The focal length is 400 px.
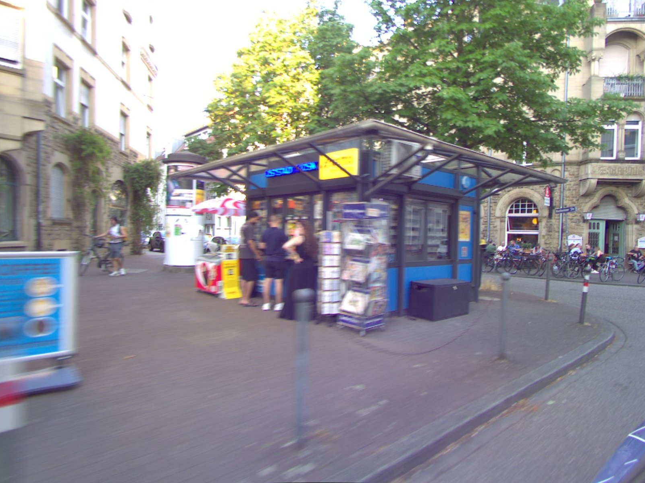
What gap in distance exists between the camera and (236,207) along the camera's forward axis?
30.3 ft

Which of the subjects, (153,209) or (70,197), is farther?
(153,209)

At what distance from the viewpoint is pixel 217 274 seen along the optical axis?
8455 millimetres

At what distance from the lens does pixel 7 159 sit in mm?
12095

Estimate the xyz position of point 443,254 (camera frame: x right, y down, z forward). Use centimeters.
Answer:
(279, 29, 923)

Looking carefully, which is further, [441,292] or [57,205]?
[57,205]

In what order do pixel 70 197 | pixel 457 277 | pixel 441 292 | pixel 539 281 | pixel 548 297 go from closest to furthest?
pixel 441 292, pixel 457 277, pixel 548 297, pixel 539 281, pixel 70 197

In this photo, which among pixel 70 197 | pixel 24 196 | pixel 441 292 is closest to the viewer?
pixel 441 292

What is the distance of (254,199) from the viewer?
8.80m

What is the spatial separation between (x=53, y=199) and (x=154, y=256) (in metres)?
6.92

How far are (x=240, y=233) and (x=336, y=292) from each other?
99.2 inches

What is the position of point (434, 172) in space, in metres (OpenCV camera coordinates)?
(2.11, -1.25, 7.53)

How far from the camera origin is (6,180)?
12234mm

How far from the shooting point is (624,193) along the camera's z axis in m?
20.1

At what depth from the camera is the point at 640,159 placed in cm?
1923

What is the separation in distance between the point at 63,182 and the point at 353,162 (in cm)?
1415

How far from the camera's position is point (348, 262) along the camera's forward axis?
5.97 meters

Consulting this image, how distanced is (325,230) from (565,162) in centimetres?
1932

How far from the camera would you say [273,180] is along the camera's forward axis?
26.4 feet

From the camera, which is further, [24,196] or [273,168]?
[24,196]

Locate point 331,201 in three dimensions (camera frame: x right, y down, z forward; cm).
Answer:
(17, -67, 693)

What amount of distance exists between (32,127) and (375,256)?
10.8m

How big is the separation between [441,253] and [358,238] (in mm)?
4172
